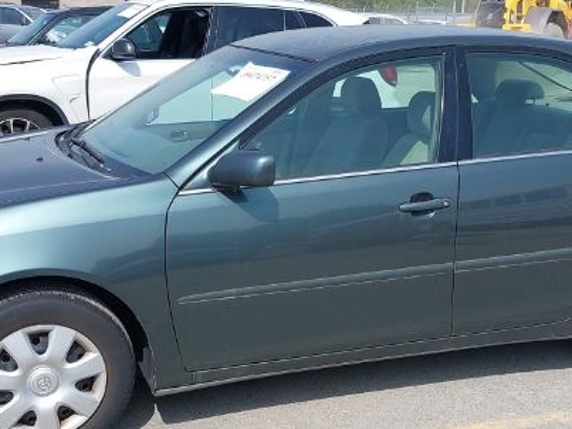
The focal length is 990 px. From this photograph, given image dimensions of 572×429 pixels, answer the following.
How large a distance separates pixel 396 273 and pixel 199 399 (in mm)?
1085

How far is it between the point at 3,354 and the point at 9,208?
0.55 meters

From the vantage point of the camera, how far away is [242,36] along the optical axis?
8887 mm

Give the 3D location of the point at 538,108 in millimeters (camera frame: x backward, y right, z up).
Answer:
(-4505, 1140, 475)

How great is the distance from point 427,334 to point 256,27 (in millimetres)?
5155

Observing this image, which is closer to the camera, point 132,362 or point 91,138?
point 132,362

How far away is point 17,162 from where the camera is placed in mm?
4418

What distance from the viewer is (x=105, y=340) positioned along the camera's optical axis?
3.81m

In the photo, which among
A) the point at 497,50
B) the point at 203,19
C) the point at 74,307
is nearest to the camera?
the point at 74,307

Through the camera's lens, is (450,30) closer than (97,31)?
Yes

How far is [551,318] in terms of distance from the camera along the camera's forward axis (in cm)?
456

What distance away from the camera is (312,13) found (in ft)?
29.6

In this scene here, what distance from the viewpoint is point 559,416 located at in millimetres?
4319

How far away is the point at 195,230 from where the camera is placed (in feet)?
12.6

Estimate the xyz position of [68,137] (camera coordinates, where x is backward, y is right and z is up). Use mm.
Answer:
(-4963, -1075, 380)

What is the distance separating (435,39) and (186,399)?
195cm

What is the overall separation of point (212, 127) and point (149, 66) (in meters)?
4.95

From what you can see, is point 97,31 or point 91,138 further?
point 97,31

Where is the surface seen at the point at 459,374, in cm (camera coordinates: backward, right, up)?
(-479, 84, -78)

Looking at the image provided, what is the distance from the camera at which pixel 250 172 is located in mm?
3808

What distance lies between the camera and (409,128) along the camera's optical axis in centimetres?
430

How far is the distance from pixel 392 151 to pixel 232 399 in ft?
4.34

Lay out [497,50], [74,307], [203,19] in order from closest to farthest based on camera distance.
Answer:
[74,307] < [497,50] < [203,19]
